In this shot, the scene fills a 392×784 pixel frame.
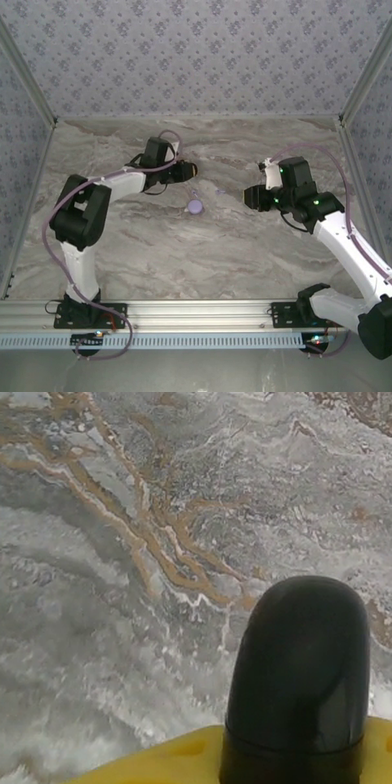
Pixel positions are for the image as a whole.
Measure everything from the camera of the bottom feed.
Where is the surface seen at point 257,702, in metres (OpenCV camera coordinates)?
(0.008, 0.014, 0.065)

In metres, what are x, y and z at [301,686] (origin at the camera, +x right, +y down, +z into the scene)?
(0.013, 0.012, 0.063)

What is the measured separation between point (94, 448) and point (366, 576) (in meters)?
0.112

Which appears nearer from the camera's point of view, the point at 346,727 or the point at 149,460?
the point at 346,727

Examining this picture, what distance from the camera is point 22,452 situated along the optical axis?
0.480 feet

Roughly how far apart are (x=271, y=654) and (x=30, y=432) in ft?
0.367

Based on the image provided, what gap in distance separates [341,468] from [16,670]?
0.450 ft

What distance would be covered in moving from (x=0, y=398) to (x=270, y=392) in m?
0.093

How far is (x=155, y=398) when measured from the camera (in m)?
0.166

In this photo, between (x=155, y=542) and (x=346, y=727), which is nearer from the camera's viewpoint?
(x=346, y=727)

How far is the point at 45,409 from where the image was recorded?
0.150 metres

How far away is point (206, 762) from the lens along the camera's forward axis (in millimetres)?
73

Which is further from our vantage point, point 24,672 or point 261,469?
point 261,469

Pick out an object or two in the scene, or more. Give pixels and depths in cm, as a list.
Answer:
- charging case [297,666]: 6.4 cm

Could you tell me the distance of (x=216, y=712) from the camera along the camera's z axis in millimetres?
162

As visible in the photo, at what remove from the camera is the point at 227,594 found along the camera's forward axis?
168 millimetres

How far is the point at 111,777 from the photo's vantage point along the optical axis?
0.232 ft

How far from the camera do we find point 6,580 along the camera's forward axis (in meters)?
0.141
